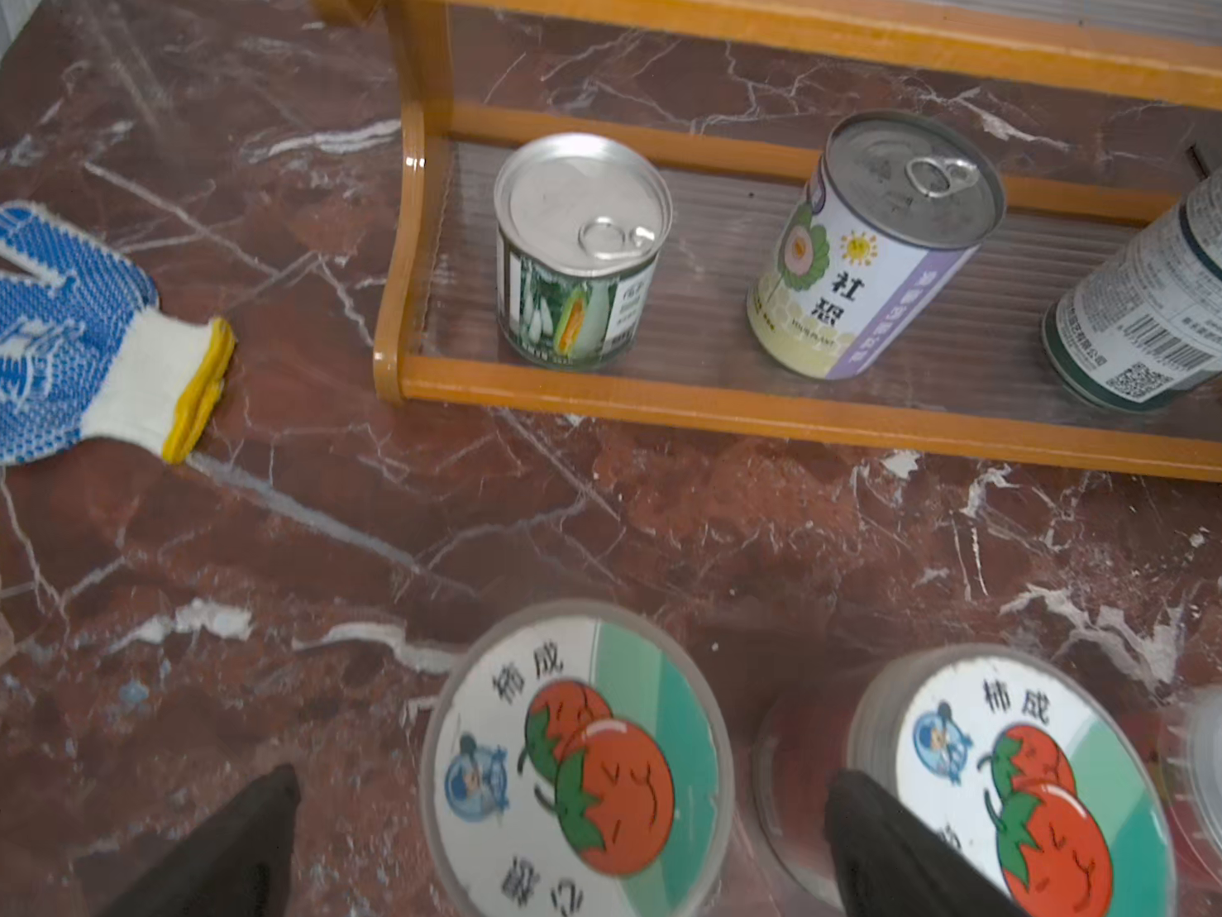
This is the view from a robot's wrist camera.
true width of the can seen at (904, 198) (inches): 3
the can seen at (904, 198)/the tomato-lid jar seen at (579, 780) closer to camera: tomato-lid jar
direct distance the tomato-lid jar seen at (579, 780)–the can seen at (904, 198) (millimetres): 238
